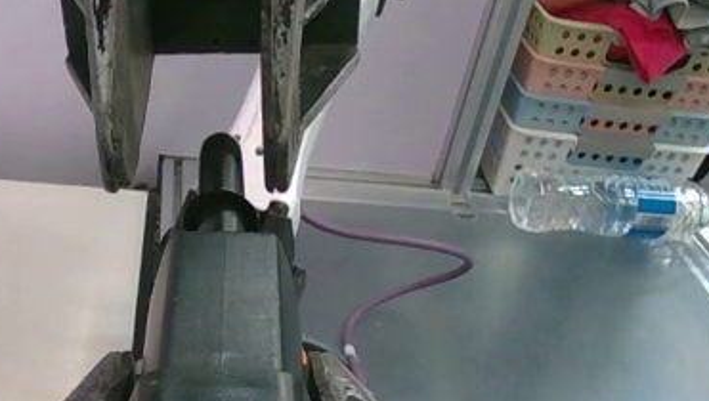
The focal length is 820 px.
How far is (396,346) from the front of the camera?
0.644 meters

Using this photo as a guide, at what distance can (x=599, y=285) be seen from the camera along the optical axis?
30.48 inches

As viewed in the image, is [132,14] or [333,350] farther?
[333,350]

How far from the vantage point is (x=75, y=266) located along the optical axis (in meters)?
0.647

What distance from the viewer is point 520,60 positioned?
2.649 feet

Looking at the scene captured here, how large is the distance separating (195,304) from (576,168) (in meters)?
0.775

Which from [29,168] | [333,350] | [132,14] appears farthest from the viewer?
[29,168]

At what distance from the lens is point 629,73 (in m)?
0.800

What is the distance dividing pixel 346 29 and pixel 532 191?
0.611 m

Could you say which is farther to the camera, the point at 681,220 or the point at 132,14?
the point at 681,220

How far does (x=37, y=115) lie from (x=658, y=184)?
602mm

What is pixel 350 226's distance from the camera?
30.64 inches

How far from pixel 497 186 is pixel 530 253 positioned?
0.088 m

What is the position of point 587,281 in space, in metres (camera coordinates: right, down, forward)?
(0.207, 0.075, 0.775)

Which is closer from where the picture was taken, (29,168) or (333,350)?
(333,350)

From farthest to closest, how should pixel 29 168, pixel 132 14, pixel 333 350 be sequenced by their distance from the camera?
1. pixel 29 168
2. pixel 333 350
3. pixel 132 14

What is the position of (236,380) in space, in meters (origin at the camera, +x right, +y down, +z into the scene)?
(-0.014, 0.021, 0.093)

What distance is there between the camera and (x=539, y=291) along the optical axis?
748mm

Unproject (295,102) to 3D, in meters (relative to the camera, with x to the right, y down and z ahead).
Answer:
(-0.012, -0.019, 0.165)

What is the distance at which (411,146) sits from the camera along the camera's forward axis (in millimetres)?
853

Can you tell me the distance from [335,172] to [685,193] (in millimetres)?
335

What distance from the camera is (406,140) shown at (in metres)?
0.848

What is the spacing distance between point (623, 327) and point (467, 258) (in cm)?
14.3
